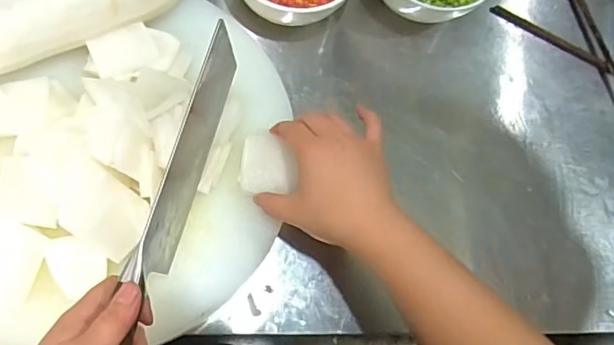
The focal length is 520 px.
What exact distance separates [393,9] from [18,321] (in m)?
0.499

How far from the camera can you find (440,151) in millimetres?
550

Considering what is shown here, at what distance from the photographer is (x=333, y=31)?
1.916 ft

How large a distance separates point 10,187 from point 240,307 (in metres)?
0.225

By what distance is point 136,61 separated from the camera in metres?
0.469

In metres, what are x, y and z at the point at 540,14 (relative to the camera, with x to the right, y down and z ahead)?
(0.282, -0.195, 0.673)

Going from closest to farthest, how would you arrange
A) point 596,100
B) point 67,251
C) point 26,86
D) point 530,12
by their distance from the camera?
point 67,251, point 26,86, point 596,100, point 530,12

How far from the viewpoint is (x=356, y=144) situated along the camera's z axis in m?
0.434

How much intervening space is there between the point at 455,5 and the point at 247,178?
0.295m

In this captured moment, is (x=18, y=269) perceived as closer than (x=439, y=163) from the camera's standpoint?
Yes

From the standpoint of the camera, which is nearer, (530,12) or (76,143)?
(76,143)

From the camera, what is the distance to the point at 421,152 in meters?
0.552

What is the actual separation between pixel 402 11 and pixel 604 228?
11.91 inches

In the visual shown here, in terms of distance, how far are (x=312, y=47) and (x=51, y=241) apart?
33.7 cm

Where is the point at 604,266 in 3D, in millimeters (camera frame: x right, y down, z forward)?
(277, 86, 541)

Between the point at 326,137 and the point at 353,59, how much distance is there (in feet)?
0.575

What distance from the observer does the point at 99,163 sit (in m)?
0.413

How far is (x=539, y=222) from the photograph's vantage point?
54.5cm

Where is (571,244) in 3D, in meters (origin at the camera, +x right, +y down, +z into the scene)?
(0.248, 0.067, 0.540)

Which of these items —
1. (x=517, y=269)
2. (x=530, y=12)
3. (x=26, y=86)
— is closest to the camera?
(x=26, y=86)

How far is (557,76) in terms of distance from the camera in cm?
61.4

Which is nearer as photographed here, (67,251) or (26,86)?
(67,251)

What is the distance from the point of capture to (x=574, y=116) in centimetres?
60.3
